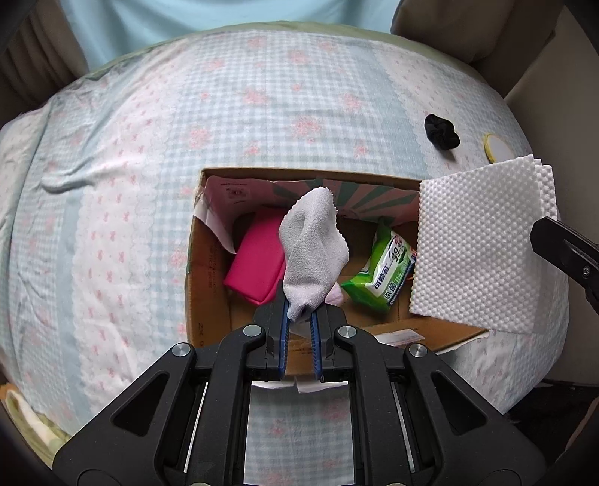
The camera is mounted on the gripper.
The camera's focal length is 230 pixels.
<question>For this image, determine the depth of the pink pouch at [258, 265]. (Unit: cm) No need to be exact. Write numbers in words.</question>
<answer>Twenty-two centimetres</answer>
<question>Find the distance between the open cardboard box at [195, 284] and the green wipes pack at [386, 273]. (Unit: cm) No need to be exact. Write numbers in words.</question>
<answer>Nineteen centimetres</answer>
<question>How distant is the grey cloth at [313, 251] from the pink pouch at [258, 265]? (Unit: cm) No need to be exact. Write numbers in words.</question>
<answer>Twelve centimetres</answer>
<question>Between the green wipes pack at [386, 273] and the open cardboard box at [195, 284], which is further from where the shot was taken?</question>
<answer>The green wipes pack</answer>
